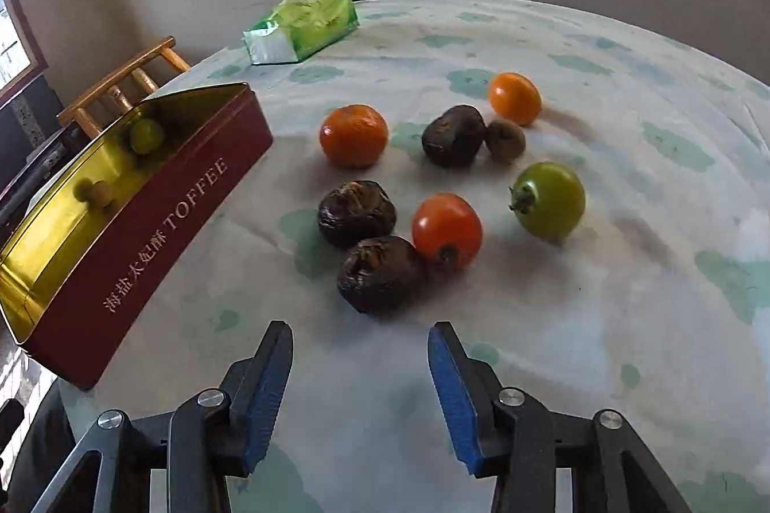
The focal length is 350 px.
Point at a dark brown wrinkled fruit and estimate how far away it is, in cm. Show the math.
Position in the image: (356, 211)
Opposite edges: (318, 224), (390, 200)
Size in pixels = sqrt((390 - 318)**2 + (224 - 200)**2) = 76 px
Physical size ~ 3.6 cm
Depth = focal length * physical size / size in pixels = 350 * 3.6 / 76 = 16.6 cm
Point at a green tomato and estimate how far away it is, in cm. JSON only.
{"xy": [547, 195], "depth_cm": 13.7}
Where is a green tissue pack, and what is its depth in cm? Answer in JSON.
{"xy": [318, 14], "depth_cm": 37.8}
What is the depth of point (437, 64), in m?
0.303
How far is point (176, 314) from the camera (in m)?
0.169
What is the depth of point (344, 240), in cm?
16.5
